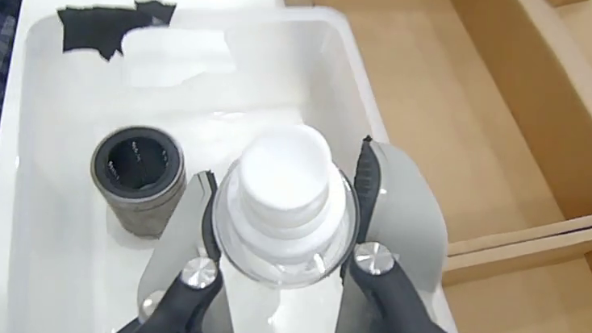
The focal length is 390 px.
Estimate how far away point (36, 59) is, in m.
0.221
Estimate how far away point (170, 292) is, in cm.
8.4
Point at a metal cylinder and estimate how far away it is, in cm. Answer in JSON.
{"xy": [139, 164], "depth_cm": 24.9}
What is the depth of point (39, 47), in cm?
22.1
